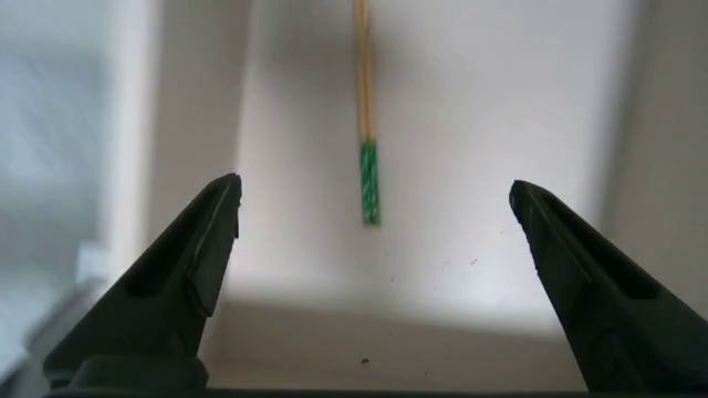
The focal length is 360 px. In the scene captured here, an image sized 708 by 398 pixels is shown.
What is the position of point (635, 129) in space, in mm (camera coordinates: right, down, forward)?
(221, -53, 278)

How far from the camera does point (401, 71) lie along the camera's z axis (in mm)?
311

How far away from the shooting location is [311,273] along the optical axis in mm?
339

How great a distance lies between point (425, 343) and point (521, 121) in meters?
0.221

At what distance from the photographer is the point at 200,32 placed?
0.750 ft

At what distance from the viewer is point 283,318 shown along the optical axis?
343 millimetres

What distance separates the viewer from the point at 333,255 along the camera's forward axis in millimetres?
337

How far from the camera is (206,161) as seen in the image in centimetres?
25.7

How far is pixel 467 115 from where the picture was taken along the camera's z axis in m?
0.315

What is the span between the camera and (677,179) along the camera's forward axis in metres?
0.237

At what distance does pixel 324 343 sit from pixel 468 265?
0.505 feet

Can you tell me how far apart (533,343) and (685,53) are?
0.258 metres

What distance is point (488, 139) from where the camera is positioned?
1.044ft

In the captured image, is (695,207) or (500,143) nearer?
(695,207)

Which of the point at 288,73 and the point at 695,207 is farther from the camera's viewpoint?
the point at 288,73

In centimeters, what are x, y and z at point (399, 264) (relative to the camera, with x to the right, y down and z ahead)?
(4.5, 6.2, 33.5)

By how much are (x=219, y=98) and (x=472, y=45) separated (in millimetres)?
212

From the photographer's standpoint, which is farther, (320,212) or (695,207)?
(320,212)

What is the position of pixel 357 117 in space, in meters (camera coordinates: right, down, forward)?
(0.006, -0.071, 0.320)

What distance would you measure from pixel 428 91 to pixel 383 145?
6.1 cm

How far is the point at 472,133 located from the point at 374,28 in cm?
12.4
